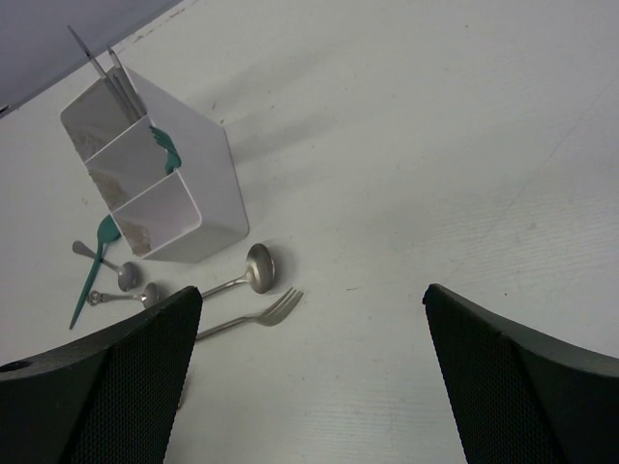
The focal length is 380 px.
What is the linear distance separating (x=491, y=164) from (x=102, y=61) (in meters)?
0.598

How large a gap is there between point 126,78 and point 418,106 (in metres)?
0.258

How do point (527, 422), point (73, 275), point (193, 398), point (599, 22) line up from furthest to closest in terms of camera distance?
point (73, 275)
point (193, 398)
point (599, 22)
point (527, 422)

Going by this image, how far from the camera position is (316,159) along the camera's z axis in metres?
0.378

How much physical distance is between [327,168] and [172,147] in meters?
0.142

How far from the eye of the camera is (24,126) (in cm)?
67.5

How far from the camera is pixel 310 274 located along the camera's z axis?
1.186ft

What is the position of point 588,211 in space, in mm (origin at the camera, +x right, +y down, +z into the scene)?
(192, -19, 266)

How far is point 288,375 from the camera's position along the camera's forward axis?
356mm

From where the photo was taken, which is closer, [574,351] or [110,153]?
[574,351]

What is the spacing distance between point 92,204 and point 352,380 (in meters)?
0.449

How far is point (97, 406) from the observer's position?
0.078 m

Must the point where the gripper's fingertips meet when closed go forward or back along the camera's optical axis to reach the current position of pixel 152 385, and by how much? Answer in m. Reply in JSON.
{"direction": "back", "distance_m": 0.046}

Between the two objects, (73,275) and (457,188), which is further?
(73,275)

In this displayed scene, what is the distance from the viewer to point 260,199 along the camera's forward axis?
40.3 centimetres

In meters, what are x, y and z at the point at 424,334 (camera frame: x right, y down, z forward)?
(0.086, 0.078, 0.305)

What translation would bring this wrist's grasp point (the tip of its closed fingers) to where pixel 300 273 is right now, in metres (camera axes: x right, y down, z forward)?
(-0.015, 0.016, 0.217)

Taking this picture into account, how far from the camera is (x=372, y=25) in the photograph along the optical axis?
372 mm

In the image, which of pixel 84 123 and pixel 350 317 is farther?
pixel 84 123

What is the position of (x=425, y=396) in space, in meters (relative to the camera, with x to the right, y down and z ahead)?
(0.085, 0.125, 0.298)

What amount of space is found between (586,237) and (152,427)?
11.41 inches

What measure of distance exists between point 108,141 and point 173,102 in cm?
7.6

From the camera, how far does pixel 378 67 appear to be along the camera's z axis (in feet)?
1.186

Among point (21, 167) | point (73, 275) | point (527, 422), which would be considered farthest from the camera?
point (21, 167)

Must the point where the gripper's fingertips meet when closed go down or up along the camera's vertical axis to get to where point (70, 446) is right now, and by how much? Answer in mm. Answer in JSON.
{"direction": "down", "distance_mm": 21}

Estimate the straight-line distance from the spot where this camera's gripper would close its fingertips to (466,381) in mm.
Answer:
65

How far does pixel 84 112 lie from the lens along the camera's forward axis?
35.6cm
